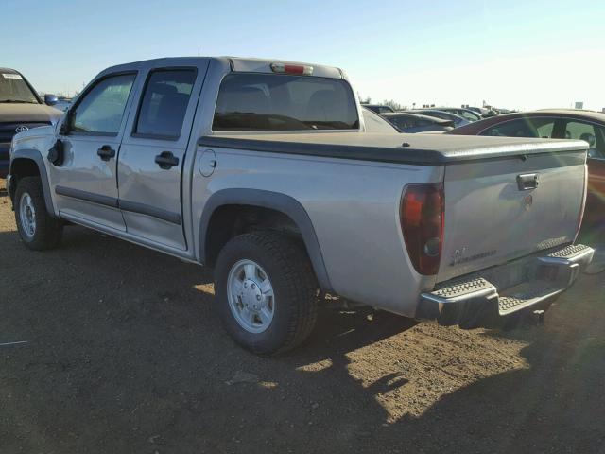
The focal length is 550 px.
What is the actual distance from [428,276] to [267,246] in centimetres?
107

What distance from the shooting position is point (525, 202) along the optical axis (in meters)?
3.14

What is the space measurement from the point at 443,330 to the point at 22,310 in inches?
128

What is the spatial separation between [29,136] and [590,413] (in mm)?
5465

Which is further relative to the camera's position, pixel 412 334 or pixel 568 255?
pixel 412 334

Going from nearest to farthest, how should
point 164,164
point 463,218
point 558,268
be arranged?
point 463,218
point 558,268
point 164,164

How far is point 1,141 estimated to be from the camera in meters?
8.84

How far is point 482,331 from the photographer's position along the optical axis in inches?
163

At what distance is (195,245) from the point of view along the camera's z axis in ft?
12.8

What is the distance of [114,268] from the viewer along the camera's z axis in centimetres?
541

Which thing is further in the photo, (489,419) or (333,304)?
(333,304)

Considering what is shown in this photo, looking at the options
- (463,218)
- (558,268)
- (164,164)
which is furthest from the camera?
(164,164)

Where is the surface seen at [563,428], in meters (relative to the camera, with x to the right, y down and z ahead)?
(1.36, 1.05, 2.88)

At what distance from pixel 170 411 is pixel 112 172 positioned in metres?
2.23

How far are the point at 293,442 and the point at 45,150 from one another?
4015mm

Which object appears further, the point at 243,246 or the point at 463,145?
the point at 243,246

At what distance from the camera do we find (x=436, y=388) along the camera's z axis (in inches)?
130

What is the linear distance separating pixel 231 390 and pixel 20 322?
1.89 metres

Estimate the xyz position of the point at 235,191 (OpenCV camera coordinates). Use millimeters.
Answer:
(-415, -221, 3449)

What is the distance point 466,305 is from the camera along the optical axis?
8.96 ft

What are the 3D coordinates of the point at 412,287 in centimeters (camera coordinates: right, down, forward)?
(54, 30, 274)

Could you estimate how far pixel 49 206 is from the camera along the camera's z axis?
215 inches

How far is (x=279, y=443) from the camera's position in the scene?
8.96ft
